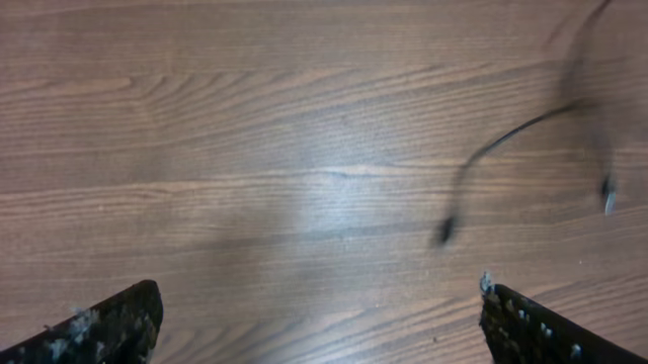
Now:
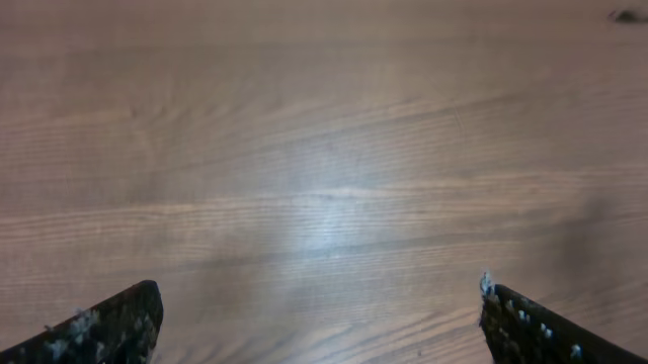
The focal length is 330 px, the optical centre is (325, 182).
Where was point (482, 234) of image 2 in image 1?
[507, 216]
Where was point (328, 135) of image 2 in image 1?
[343, 107]
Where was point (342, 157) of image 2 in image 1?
[358, 131]
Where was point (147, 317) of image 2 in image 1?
on the gripper
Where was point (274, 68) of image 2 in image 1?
[284, 31]
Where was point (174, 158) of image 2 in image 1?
[177, 131]
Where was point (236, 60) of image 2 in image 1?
[242, 21]
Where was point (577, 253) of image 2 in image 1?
[611, 238]
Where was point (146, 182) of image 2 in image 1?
[148, 157]
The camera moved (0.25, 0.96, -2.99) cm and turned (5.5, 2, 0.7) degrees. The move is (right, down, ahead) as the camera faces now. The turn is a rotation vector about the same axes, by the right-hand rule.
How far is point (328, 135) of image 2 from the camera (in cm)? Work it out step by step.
Match in image 1: (343, 107)
Lens distortion: small
Corrected for the turn = (343, 107) rotated by (-5.5, -2, -0.7) degrees = (331, 140)
Parallax in y = 140 - 135 = 5 px, too small to triangulate
Depth ≈ 43.0 cm
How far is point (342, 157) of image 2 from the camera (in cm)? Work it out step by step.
Match in image 1: (358, 131)
Lens distortion: small
Corrected for the turn = (358, 131) rotated by (-5.5, -2, -0.7) degrees = (346, 163)
Parallax in y = 163 - 157 = 6 px, too small to triangulate
Depth ≈ 42.6 cm
